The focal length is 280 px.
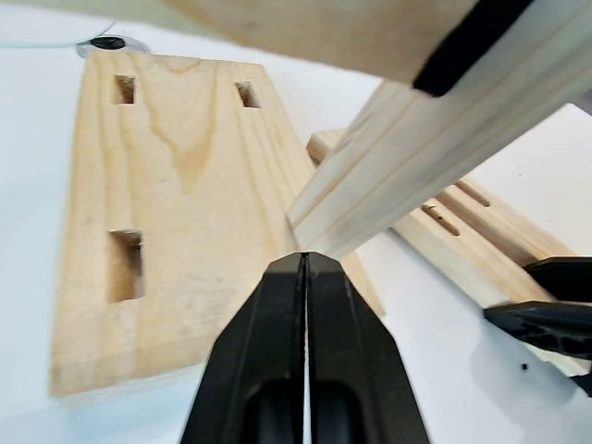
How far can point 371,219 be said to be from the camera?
11.1 cm

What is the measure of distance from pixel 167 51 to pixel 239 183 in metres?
0.214

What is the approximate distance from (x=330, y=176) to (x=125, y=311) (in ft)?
0.316

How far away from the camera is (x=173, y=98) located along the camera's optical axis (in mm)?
190

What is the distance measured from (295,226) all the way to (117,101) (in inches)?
5.95

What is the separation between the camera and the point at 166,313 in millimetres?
110

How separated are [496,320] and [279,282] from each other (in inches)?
6.62

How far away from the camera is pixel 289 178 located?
169 millimetres

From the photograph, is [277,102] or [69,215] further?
[277,102]

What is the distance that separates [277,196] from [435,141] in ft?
0.303

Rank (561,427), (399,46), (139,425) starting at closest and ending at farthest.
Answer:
(399,46) < (139,425) < (561,427)

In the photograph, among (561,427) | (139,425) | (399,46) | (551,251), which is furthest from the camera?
(551,251)

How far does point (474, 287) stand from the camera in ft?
0.598

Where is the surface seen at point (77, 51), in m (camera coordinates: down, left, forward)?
(-0.165, 0.193, 0.238)

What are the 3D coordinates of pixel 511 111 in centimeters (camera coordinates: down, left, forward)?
(-3.1, -5.0, 6.7)

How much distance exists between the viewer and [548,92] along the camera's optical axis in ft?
0.197

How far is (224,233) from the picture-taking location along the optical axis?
134 mm

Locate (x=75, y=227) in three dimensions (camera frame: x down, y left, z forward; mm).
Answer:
(-7, 99, 122)

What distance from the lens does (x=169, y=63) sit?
21.3 cm

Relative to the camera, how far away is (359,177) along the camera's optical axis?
104 mm

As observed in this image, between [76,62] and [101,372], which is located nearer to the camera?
[101,372]

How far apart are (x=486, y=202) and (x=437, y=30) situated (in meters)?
0.201

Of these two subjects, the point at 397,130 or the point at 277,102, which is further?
the point at 277,102
